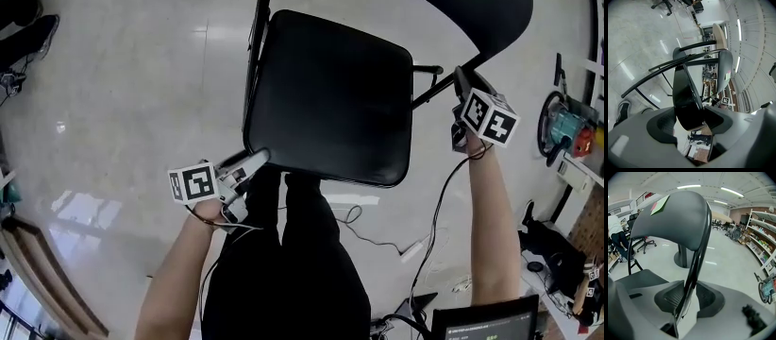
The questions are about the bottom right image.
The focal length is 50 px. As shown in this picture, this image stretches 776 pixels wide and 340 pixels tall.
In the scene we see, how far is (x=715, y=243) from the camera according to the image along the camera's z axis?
5.331 feet

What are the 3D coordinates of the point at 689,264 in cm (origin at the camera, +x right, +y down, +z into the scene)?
(-4.5, 16.0, 89.1)

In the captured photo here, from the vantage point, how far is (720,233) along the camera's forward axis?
2703 mm

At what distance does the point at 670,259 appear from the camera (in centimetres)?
97.9

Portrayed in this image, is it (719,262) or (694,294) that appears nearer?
(694,294)

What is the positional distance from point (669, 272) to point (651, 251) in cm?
93.0

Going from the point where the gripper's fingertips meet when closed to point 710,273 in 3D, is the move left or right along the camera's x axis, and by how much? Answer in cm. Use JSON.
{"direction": "right", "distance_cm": 32.6}

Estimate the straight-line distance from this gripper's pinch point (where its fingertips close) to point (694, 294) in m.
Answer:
0.630

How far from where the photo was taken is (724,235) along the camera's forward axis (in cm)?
257.5

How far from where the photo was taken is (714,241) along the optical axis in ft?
5.696

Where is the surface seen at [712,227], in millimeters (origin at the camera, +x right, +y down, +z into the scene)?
(1858, -2492, 3862)

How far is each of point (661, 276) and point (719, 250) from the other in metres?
1.524

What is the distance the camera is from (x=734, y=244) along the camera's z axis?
5.738 ft

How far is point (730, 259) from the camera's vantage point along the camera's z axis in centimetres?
107.4

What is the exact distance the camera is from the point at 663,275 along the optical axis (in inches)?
27.97

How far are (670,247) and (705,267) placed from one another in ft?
3.417

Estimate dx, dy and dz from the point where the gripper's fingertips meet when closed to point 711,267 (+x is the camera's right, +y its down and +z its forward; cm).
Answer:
(37.4, 17.1, 76.8)

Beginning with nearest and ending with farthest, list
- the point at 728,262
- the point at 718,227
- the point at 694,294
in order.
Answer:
the point at 694,294, the point at 728,262, the point at 718,227

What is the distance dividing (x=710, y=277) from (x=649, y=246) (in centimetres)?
189.0

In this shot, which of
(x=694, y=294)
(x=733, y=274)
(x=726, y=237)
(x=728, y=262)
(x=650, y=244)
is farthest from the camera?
(x=726, y=237)

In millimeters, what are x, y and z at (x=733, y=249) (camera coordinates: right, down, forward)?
(1474, -227, 1451)

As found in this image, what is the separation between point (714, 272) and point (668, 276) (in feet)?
2.556

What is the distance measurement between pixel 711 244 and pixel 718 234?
168.9cm

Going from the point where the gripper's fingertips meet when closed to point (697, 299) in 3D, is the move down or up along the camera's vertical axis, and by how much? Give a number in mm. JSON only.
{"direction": "down", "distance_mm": 494}

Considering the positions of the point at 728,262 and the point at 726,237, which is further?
the point at 726,237

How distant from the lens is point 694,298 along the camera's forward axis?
50.9cm

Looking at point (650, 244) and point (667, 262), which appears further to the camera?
point (650, 244)
